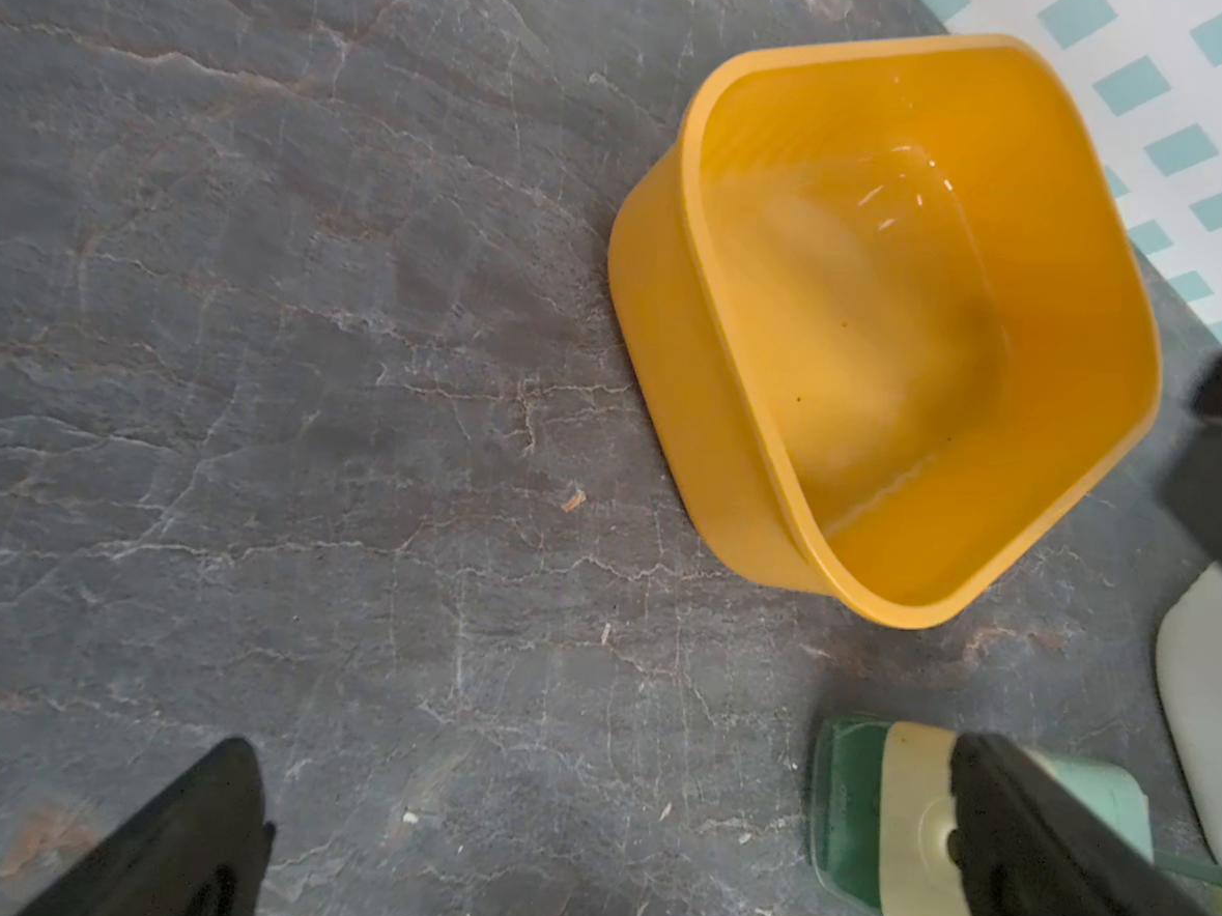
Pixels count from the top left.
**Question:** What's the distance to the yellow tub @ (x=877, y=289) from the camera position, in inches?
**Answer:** roughly 12.2 in

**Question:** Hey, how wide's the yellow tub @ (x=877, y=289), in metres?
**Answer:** roughly 0.162 m

